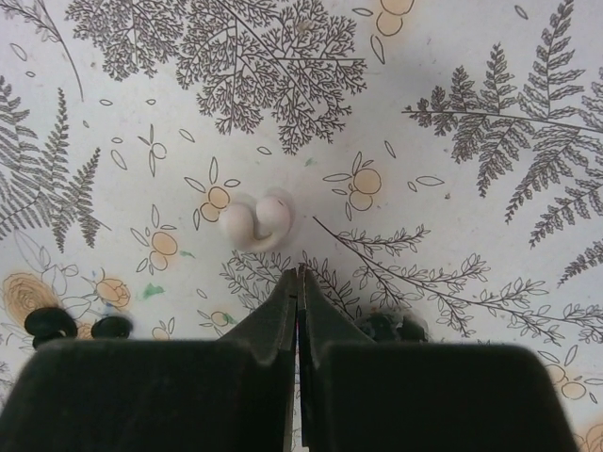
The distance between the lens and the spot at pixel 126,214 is 6.6 in.
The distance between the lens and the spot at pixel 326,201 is 5.6 in.
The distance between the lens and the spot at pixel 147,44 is 5.5 in.
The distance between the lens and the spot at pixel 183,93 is 5.6 in.
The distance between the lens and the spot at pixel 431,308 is 5.8 in.
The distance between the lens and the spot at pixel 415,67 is 4.8 in.
